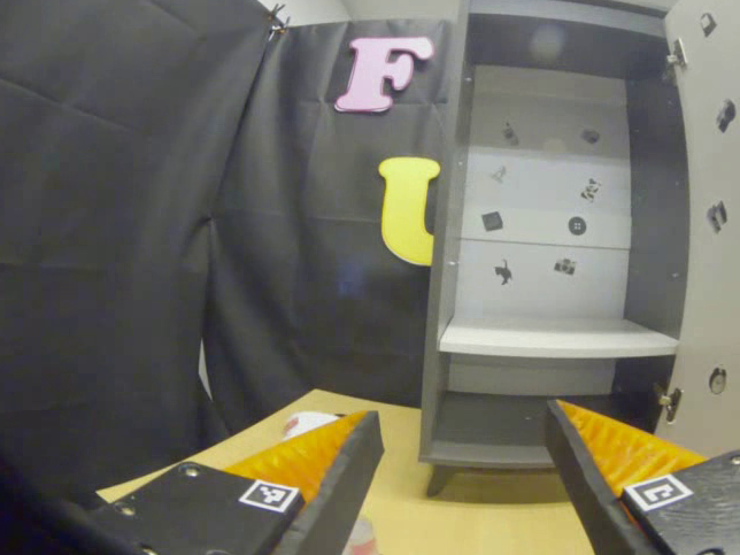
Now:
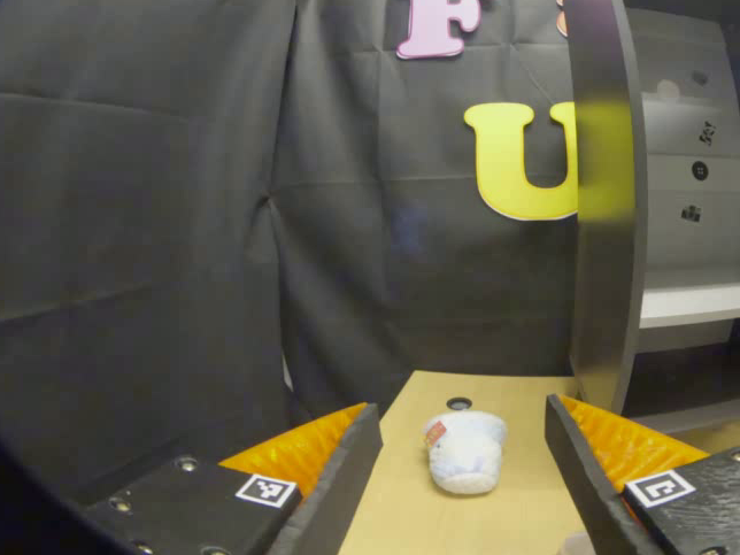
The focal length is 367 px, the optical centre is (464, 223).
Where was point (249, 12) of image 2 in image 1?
[223, 52]
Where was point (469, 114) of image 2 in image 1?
[384, 165]
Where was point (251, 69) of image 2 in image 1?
[215, 106]
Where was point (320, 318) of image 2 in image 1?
[236, 330]
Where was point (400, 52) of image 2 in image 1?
[337, 104]
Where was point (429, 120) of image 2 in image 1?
[350, 167]
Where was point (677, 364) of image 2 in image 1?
[536, 408]
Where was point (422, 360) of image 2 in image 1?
[321, 380]
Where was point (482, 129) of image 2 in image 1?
[392, 179]
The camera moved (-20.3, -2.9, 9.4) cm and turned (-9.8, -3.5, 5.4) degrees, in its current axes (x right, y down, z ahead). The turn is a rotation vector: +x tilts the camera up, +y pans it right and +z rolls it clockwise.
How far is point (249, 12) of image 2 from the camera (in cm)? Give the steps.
In image 1: (223, 52)
Lens distortion: too large to triangulate
Depth by eye ≈ 77.3 cm
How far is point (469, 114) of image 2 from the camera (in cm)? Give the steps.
In image 1: (384, 165)
Lens distortion: too large to triangulate
Depth by eye ≈ 86.3 cm
